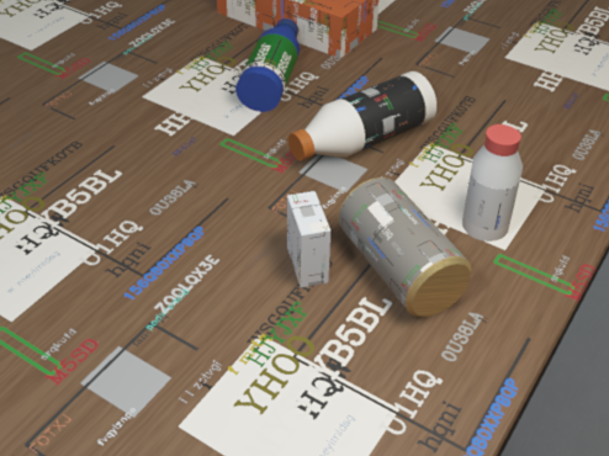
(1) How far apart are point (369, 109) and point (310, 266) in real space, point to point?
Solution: 8.2 in
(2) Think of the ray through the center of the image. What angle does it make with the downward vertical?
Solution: 46°
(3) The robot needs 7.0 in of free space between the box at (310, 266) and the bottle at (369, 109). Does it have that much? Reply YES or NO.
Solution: NO
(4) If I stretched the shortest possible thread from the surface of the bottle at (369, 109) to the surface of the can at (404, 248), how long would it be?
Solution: 3.4 in
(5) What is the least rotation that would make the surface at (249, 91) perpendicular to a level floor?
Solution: 0°
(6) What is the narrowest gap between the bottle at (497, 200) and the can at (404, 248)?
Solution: 2.0 in
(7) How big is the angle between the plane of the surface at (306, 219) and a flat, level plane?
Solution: 0°
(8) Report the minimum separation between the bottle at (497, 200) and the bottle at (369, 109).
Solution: 4.7 in
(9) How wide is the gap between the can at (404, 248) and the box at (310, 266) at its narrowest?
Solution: 0.9 in
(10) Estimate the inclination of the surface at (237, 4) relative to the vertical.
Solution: 0°
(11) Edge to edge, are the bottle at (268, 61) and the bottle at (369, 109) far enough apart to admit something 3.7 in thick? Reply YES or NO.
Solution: NO
